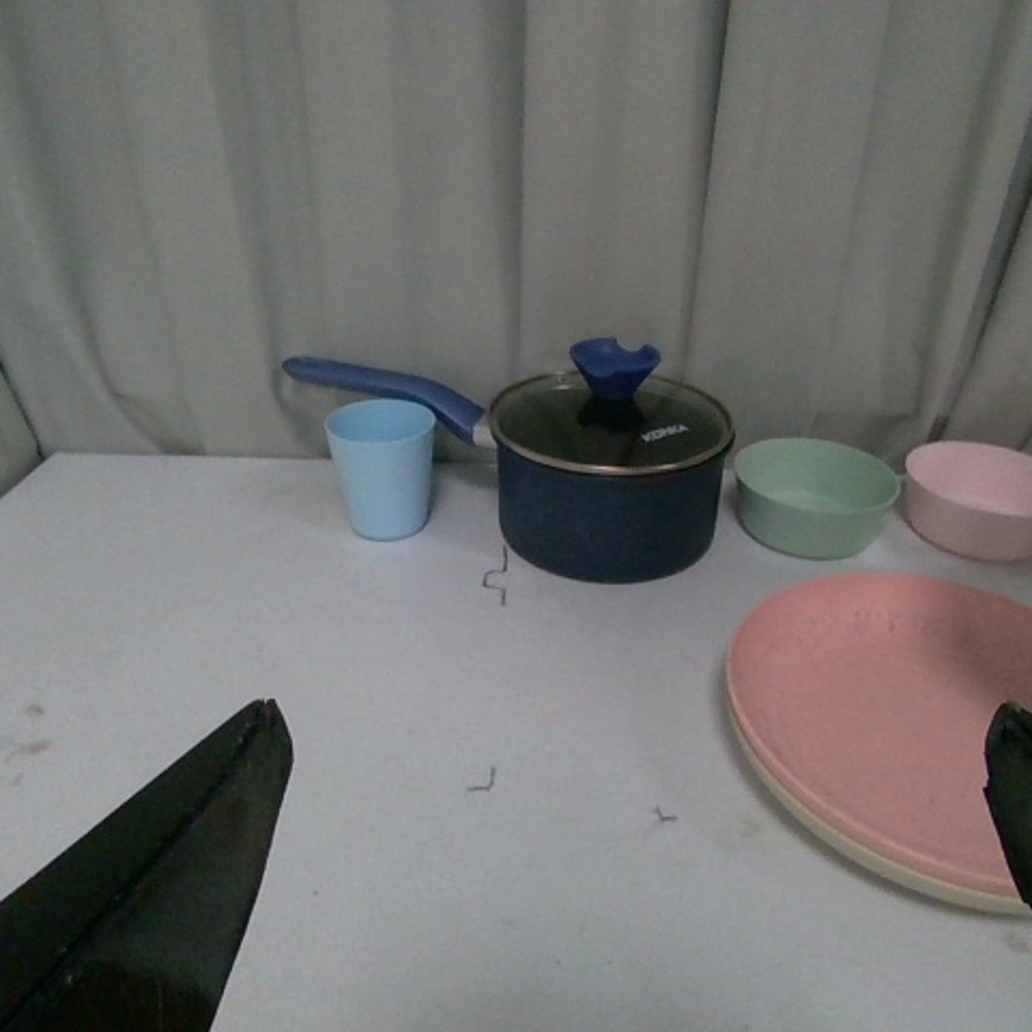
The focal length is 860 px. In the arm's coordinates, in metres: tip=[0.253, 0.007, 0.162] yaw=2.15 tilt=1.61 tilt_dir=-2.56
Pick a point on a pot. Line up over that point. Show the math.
Pot: pixel (600, 489)
Where the gripper would land: below the image
Offset right in the image: about 0.036 m
Offset up in the image: about 0.407 m
Image right, in the arm's axes = (cos(yaw), sin(yaw)) = (cos(2.15), sin(2.15)) = (-0.547, 0.837)
Image up, in the arm's axes = (-sin(yaw), cos(yaw)) = (-0.837, -0.547)
Move = offset right * image right + offset up * image up = 0.036 * (-0.547, 0.837) + 0.407 * (-0.837, -0.547) = (-0.360, -0.192) m
Target = tip + move = (0.253, 0.007) + (-0.360, -0.192) = (-0.107, -0.185) m
Distance to move = sqrt((-0.360)^2 + (-0.192)^2) = 0.408 m
Already lined up (within 0.02 m)? 0.408 >= 0.02, so no
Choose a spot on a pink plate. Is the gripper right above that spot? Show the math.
Pink plate: pixel (869, 678)
Where the gripper would land: below the image
Offset right in the image: about 0.188 m
Offset up in the image: about 0.312 m
Image right, in the arm's axes = (cos(yaw), sin(yaw)) = (cos(2.15), sin(2.15)) = (-0.547, 0.837)
Image up, in the arm's axes = (-sin(yaw), cos(yaw)) = (-0.837, -0.547)
Move = offset right * image right + offset up * image up = 0.188 * (-0.547, 0.837) + 0.312 * (-0.837, -0.547) = (-0.364, -0.013) m
Target = tip + move = (0.253, 0.007) + (-0.364, -0.013) = (-0.111, -0.006) m
Distance to move = sqrt((-0.364)^2 + (-0.013)^2) = 0.364 m
Lined up (within 0.02 m)? 0.364 >= 0.02, so no
